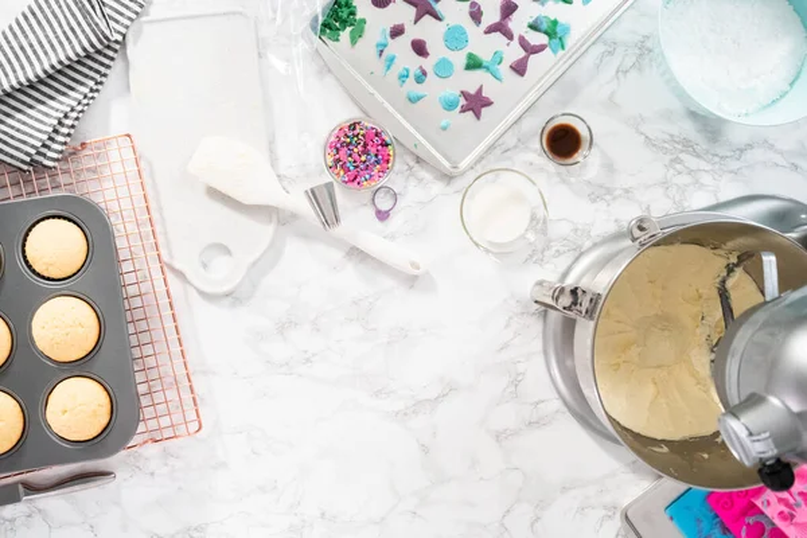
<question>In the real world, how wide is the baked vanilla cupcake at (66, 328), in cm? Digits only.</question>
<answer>6</answer>
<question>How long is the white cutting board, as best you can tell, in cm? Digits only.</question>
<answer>29</answer>
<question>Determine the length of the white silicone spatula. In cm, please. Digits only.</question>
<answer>26</answer>
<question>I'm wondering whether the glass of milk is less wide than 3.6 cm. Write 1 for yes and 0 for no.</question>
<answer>0</answer>
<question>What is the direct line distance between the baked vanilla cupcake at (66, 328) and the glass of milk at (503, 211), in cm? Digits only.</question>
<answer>45</answer>
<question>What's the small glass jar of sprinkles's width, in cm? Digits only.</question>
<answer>7</answer>
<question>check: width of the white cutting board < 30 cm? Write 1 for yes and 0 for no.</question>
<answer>1</answer>
